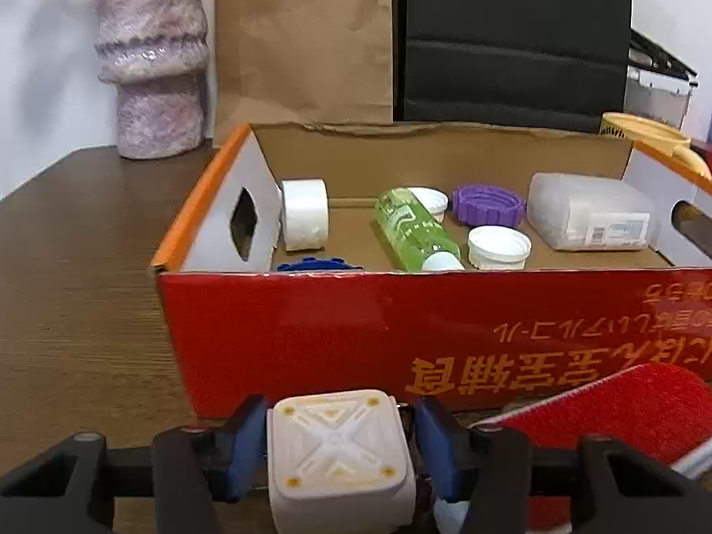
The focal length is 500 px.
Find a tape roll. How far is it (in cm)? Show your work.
Location: (305, 214)
Endpoints: (280, 216), (328, 214)
Size in pixels = √((328 - 280)² + (216 - 214)²) = 48 px
True size ≈ 2.9 cm
Depth = focal length × true size / size in pixels = 500 × 2.9 / 48 = 30.2 cm
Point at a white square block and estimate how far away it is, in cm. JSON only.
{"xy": [340, 457], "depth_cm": 12.3}
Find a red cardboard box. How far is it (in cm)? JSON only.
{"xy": [480, 334], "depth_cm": 17.2}
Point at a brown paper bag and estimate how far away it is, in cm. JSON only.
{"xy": [304, 21], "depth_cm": 48.3}
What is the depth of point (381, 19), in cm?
47.3
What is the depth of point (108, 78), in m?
0.46
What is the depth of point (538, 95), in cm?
47.2
